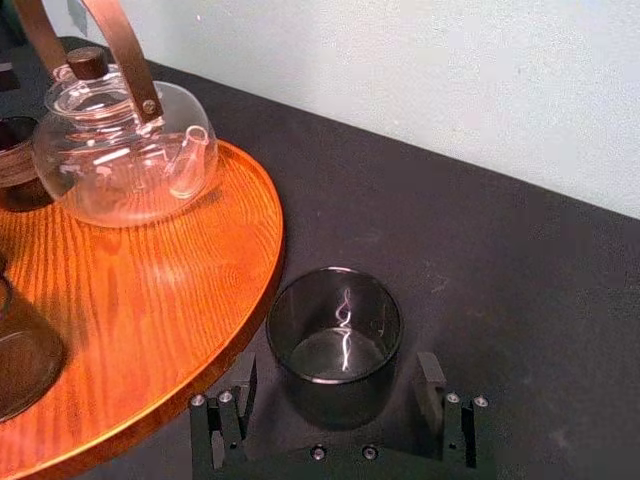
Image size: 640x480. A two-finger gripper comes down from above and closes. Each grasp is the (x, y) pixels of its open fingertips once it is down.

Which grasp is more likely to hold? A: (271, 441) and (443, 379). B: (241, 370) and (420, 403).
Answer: B

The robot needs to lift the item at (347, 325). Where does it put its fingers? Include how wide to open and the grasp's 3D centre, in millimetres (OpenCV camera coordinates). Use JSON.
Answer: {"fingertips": [[251, 351], [418, 343]], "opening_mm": 87, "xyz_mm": [7, 53, 204]}

